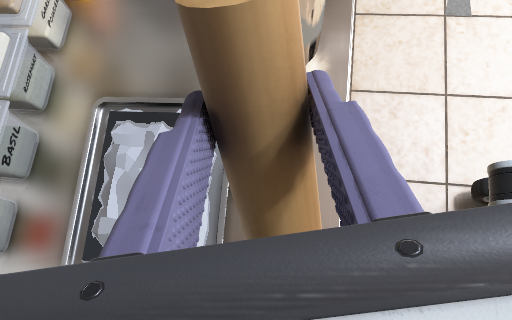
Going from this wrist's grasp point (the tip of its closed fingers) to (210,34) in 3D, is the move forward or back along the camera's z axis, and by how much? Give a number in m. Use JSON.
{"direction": "back", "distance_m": 0.059}

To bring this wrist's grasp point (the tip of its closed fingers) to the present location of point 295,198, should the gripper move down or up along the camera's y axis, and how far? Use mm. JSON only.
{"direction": "down", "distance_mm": 48}

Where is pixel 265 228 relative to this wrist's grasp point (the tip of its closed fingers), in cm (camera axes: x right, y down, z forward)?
(0.3, 6.5, 0.7)

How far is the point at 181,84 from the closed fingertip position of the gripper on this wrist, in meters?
0.409

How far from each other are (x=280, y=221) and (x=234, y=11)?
0.110 m

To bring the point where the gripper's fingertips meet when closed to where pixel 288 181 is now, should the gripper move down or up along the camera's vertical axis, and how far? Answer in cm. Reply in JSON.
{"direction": "down", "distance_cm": 3.9}

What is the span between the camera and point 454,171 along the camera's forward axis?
4.516 feet

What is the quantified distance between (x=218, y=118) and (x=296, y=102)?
0.112 feet

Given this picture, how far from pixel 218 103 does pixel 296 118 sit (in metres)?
0.034

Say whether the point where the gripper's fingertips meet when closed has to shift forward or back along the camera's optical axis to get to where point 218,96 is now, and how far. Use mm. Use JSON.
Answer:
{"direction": "back", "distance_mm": 40}

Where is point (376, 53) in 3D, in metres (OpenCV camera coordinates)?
(0.455, -0.402, 1.532)

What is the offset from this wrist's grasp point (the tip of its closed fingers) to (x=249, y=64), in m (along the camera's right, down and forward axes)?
(-0.004, -0.007, -0.054)

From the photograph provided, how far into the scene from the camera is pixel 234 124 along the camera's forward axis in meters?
0.172

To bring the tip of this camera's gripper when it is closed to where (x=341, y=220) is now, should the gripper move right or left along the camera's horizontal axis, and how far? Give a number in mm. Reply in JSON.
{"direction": "right", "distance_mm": 25}

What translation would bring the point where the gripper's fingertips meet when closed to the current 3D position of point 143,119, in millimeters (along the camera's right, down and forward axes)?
(-152, -25, 337)

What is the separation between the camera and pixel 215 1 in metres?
0.144

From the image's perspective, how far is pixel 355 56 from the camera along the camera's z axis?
5.053 ft

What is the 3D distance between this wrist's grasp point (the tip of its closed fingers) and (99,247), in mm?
381

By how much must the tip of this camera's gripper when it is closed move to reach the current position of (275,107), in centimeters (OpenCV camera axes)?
(0.6, 0.7, -4.0)

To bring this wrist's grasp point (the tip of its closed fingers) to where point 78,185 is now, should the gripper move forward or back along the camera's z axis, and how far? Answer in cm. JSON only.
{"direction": "forward", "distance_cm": 34.7}
